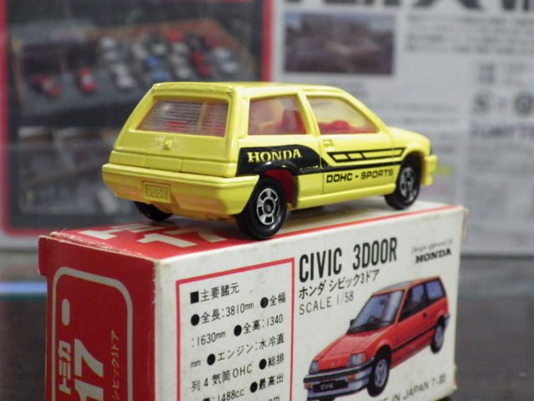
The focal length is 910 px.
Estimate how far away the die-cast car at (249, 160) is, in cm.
16.8
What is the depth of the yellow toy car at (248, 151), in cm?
16.8
